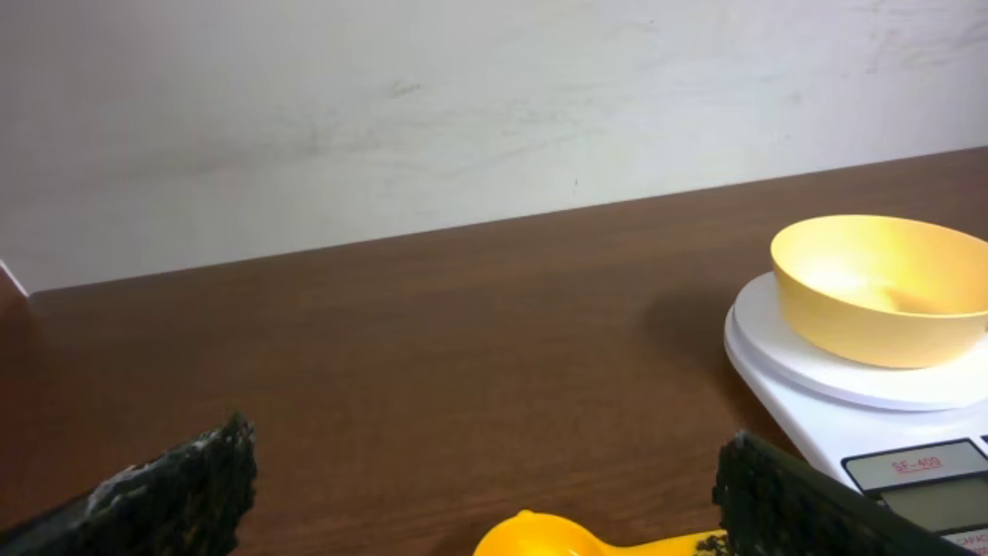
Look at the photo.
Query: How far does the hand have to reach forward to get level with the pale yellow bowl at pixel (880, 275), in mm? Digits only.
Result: 233
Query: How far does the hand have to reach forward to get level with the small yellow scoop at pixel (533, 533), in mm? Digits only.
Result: 86
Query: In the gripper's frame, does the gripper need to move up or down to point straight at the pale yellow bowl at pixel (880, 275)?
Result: down
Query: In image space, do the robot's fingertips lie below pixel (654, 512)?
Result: no
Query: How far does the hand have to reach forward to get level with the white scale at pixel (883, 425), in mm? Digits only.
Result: 133
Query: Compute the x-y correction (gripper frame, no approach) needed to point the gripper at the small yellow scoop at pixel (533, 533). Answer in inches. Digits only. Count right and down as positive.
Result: [0.7, 5.4]
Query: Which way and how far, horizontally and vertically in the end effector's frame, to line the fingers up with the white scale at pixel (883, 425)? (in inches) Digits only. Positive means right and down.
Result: [8.2, 4.5]
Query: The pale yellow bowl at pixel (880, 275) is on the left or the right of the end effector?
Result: right
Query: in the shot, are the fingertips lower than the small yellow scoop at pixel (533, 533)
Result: no
